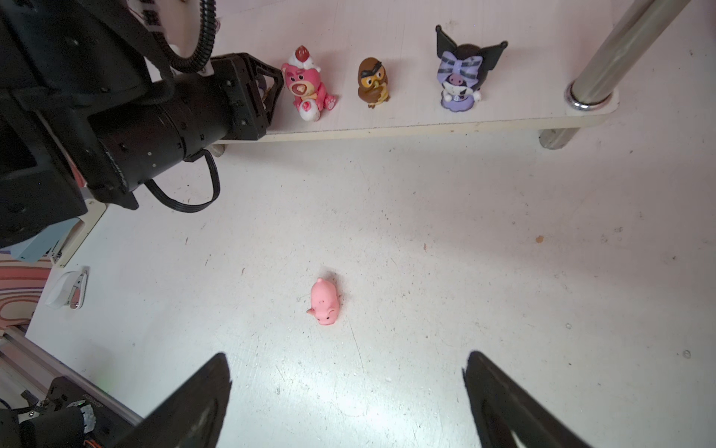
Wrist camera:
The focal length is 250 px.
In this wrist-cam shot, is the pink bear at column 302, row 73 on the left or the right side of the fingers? That's left.
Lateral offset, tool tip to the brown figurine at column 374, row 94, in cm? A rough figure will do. It's 3 centimetres right.
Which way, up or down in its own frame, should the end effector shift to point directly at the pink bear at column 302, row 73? Move the gripper up.
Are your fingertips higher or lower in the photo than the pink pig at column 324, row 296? In the photo, the fingertips appear lower than the pink pig at column 324, row 296.
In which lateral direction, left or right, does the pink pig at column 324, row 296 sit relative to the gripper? Easy: left.
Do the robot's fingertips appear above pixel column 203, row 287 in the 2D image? No.
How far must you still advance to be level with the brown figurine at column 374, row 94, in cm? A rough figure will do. About 22 centimetres.
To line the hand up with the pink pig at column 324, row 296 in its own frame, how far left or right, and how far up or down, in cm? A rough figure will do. Go 3 centimetres left and 11 centimetres down.
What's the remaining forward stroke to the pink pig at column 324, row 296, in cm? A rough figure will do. 16 centimetres forward.
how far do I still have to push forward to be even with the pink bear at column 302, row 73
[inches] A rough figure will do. Still 9 inches.
